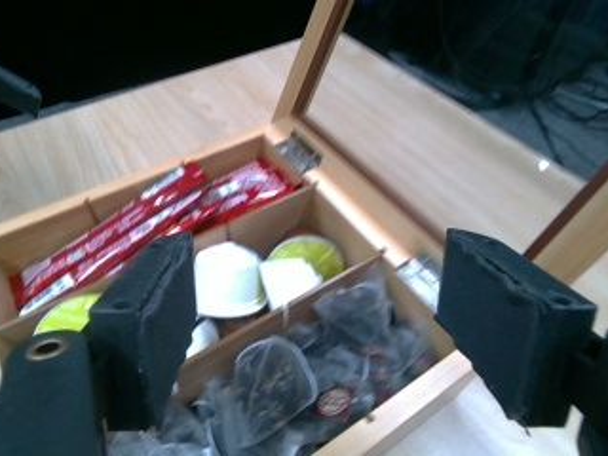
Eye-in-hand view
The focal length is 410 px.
Q: Looking at this photo, what's the depth of the red packets near (147, 228)? Answer in a sentence.
A: From the lens, the red packets near (147, 228) is about 26.6 centimetres away.
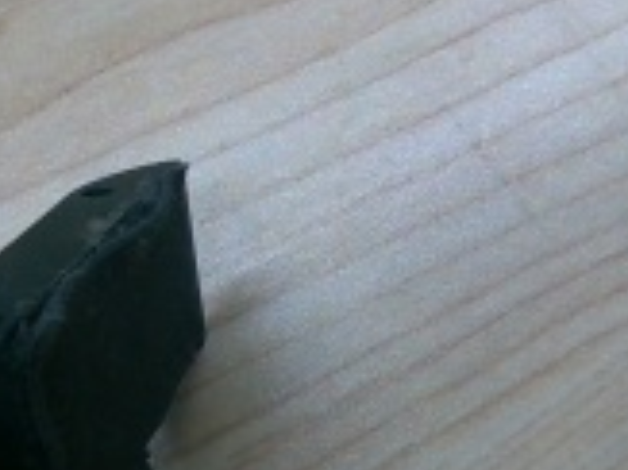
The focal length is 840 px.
Q: Looking at this photo, what's the depth of the spot at (275, 159)? Answer in a sentence.
A: From the lens, the spot at (275, 159) is about 11.3 centimetres away.
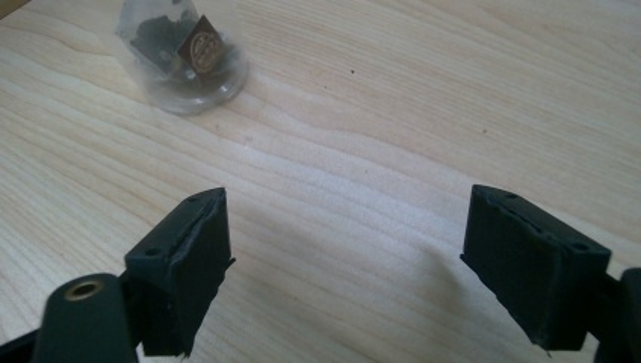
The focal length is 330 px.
Q: Looking at this photo, what's the depth of the spot at (393, 300)? Answer in a sentence.
A: From the lens, the spot at (393, 300) is about 10.7 centimetres away.
